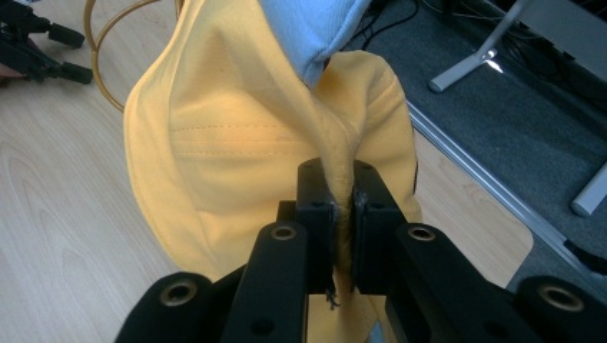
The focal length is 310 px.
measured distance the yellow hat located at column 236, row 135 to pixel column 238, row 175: 1.9 cm
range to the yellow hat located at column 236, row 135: 13.7 cm
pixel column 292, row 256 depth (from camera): 6.4 cm
